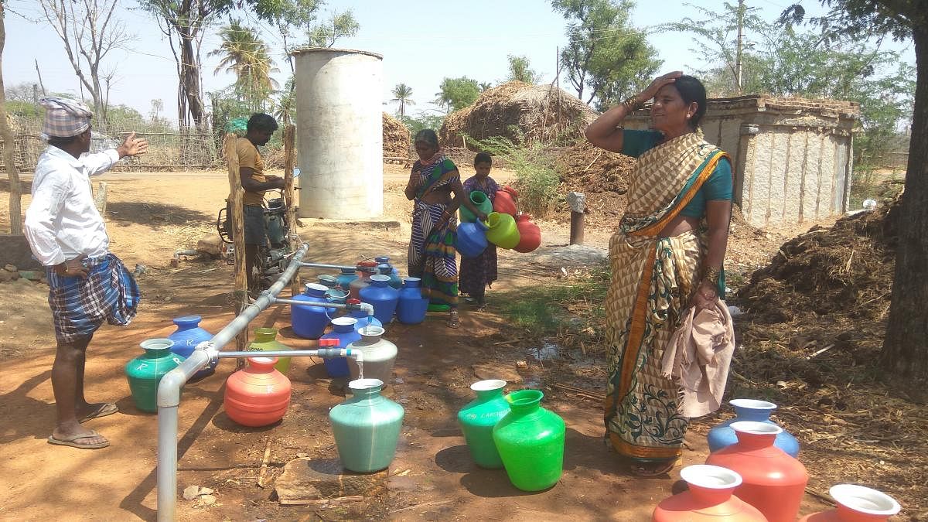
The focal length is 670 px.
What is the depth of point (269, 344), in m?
3.721
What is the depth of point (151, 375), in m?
3.408
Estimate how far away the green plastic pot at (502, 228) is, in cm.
527.3
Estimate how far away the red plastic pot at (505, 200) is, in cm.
562.1
